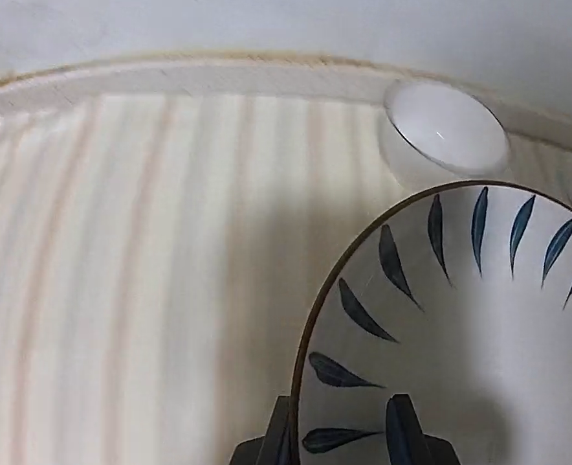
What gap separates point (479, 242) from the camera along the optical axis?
162 mm

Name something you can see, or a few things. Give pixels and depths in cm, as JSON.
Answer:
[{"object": "glossy glazed ceramic plate", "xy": [500, 329], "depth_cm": 16.1}]

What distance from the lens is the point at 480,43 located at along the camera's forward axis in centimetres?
34.9

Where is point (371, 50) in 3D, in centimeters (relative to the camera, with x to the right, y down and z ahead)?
(8.2, -19.4, 37.8)

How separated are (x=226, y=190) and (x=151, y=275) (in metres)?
0.098

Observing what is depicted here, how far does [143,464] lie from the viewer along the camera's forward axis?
0.749 feet

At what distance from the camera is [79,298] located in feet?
0.928

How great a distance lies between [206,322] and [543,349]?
0.736 ft

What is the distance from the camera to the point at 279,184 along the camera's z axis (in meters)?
0.349

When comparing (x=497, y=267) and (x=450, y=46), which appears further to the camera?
(x=450, y=46)

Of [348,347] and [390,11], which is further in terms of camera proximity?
[390,11]

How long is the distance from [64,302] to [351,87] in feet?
1.134

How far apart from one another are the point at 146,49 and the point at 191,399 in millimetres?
341

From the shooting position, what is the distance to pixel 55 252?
301 millimetres

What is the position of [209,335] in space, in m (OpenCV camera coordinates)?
(-0.057, 0.073, 0.279)

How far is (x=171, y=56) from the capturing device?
378mm

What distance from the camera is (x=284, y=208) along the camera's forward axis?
33.7 cm

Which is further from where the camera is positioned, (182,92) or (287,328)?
(182,92)
